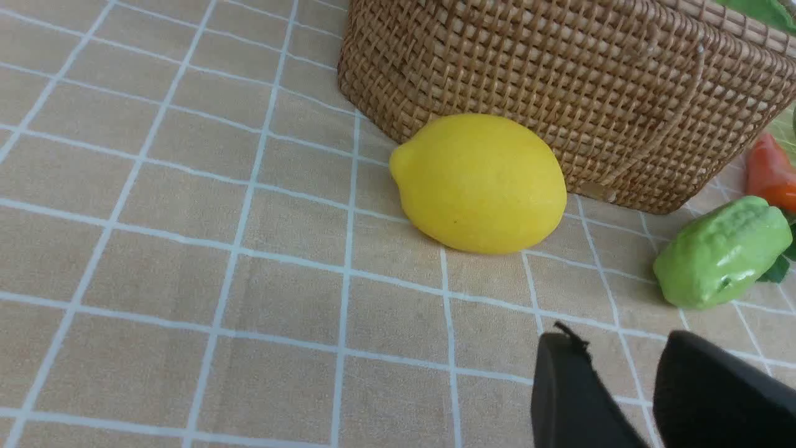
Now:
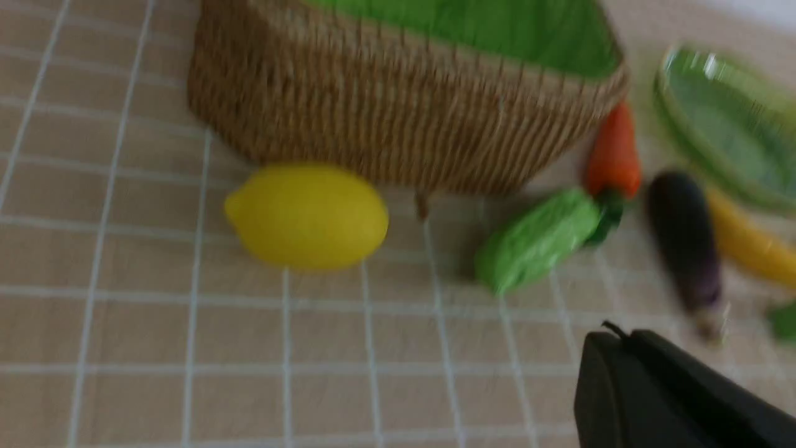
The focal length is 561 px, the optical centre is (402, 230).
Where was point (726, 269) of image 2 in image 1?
out of view
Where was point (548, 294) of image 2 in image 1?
[740, 329]
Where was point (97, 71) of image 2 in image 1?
[250, 44]
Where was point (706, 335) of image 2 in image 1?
out of view
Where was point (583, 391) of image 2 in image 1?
on the gripper
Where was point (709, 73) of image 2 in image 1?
out of view
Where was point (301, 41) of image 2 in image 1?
out of view
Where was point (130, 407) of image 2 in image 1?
[273, 384]
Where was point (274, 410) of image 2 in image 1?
[441, 414]
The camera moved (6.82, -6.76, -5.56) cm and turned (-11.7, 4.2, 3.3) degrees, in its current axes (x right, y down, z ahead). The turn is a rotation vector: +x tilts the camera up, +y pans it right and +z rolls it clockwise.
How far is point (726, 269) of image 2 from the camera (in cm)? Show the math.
In image 1: out of view, so can't triangulate
Depth by eye ≈ 48.9 cm
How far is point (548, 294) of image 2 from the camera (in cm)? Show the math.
In image 1: (740, 329)
Lens distortion: small
With the camera's turn undone = (740, 329) rotated by (11.7, -4.2, -3.3) degrees = (684, 194)
Disparity in x = 684 - 548 = 136 px
Pixels from centre = 684 - 402 = 282 px
Depth = (focal length * move right - pixels from centre * move ahead) / disparity = (561 * 6.82 - 282 * (-5.56)) / 136 = (3826.02 - (-1567.92)) / 136 = 5393.94 / 136 = 39.7 cm
